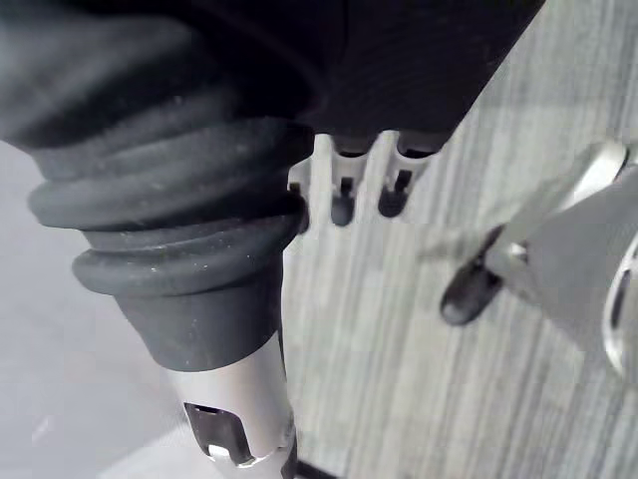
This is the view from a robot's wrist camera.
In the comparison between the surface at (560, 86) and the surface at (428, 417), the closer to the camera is the surface at (560, 86).
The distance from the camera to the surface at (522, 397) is 20.6 inches.
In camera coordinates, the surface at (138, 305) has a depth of 2.5 inches.
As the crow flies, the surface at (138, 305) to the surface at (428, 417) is 26.3 inches.
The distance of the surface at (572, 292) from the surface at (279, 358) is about 7.8 inches.
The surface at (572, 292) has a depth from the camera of 7.4 inches.
